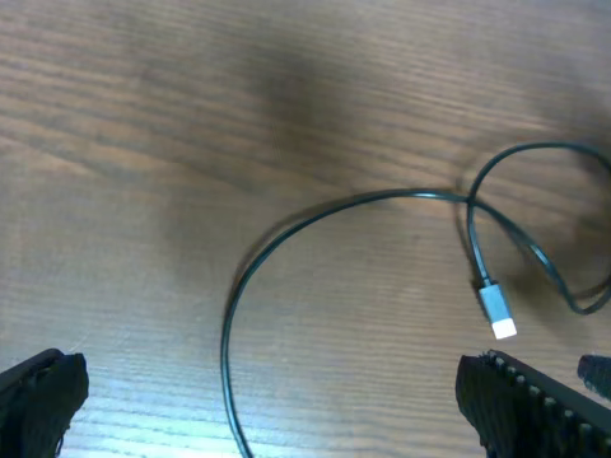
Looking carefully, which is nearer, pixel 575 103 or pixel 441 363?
pixel 441 363

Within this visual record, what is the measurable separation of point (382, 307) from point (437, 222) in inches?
2.89

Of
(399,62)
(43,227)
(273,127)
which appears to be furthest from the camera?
(399,62)

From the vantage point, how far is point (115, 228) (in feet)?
0.811

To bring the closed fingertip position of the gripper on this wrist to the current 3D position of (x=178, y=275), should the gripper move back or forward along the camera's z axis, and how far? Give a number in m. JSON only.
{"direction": "forward", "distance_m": 0.157}

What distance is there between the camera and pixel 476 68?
1.083ft

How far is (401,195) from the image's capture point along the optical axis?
294 mm

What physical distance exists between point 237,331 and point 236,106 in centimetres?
14.9

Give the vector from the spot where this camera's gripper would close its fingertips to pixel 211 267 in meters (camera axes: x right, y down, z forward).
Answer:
(-0.051, -0.009, 0.162)

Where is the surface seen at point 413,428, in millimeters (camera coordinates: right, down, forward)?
(69, 128, 271)

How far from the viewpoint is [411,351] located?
279 millimetres

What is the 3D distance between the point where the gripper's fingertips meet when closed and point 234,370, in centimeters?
16.8

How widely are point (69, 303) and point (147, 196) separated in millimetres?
78

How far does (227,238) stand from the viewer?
0.262 m

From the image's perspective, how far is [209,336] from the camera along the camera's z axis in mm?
250

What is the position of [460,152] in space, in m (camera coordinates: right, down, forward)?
(0.113, -0.057, 0.313)

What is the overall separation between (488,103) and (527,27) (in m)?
0.083

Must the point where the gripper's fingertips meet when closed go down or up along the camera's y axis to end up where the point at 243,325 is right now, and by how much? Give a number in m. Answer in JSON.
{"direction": "down", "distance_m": 0.026}

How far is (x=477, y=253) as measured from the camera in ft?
0.958

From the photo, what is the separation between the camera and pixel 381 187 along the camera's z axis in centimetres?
29.3

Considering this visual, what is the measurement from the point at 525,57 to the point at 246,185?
25.1 cm

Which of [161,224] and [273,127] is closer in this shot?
[161,224]

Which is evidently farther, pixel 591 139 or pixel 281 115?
pixel 591 139

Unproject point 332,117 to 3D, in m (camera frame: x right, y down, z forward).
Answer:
(0.019, -0.078, 0.294)

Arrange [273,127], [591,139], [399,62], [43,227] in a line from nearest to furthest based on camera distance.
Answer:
1. [43,227]
2. [273,127]
3. [399,62]
4. [591,139]

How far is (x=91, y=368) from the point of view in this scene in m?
0.231

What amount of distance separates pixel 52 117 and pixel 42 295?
111 millimetres
